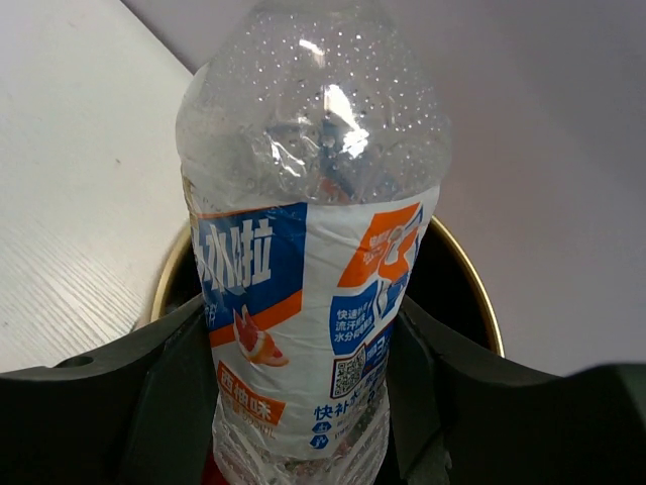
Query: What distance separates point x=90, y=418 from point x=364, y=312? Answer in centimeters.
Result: approximately 6.5 cm
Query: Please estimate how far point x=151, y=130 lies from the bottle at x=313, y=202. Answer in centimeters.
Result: approximately 46.9 cm
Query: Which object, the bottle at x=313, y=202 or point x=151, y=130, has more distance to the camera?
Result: point x=151, y=130
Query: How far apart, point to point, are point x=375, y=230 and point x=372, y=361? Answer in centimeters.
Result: approximately 4.4 cm
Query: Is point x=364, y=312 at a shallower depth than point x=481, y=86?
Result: yes
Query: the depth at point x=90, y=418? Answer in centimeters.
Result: approximately 5.6 cm
